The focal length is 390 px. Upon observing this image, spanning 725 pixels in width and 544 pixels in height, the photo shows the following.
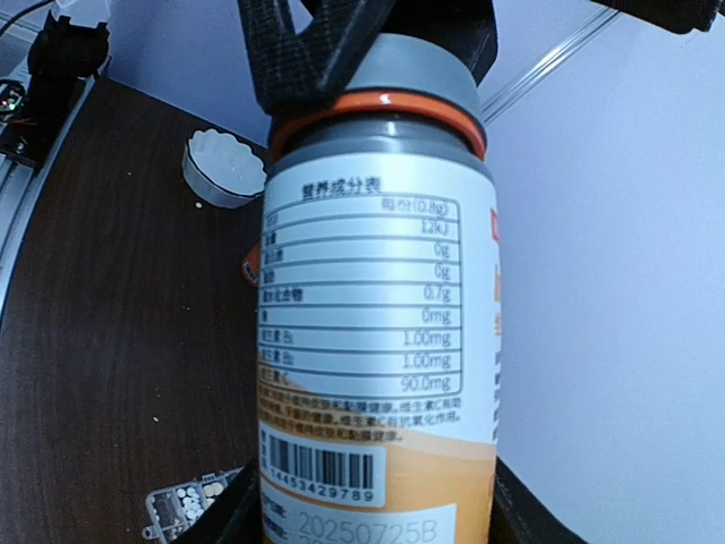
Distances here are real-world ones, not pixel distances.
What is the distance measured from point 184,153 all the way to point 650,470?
862 millimetres

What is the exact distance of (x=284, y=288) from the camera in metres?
0.065

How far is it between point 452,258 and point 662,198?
70.6 centimetres

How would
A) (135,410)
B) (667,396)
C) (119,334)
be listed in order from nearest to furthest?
(135,410)
(119,334)
(667,396)

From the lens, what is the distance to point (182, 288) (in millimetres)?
400

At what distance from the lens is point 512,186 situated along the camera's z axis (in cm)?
75.7

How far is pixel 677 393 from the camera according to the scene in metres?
0.451

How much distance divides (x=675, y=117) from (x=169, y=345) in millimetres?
891

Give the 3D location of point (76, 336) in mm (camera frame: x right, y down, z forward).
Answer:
(-265, 61, 277)

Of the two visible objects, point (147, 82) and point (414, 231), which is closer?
point (414, 231)

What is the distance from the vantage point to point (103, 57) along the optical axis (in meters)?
0.319

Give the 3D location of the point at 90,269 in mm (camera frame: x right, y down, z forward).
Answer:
(-282, 0, 320)

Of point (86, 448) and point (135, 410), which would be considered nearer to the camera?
point (86, 448)

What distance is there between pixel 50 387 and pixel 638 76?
103.3cm

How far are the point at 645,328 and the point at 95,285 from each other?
2.502ft

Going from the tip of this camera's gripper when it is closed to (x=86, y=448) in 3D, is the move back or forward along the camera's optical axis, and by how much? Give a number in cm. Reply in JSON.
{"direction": "forward", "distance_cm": 13.9}

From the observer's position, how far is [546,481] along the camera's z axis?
55.5cm

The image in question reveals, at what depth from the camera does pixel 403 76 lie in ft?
0.214

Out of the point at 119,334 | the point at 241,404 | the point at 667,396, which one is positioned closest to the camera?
the point at 119,334

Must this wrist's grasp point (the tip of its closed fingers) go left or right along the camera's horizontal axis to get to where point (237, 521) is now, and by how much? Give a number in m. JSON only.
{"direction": "left", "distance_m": 0.029}

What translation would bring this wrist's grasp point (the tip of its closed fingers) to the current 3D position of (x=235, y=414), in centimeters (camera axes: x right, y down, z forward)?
(-13.8, 9.4, 26.7)

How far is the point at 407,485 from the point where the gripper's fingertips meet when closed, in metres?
0.042

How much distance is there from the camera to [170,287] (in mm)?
387

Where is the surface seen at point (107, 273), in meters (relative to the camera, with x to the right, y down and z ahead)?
(-0.269, 0.005, 0.334)

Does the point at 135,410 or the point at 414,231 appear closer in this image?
the point at 414,231

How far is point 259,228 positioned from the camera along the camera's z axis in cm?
55.7
